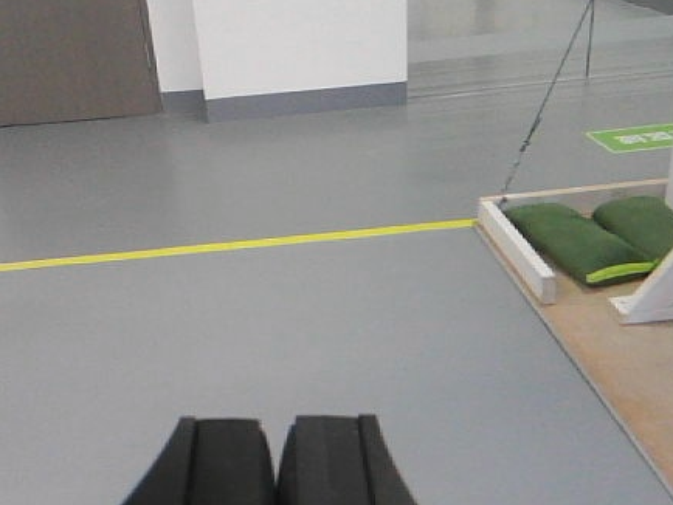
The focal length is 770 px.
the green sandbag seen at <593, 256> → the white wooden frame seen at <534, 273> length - 15.2cm
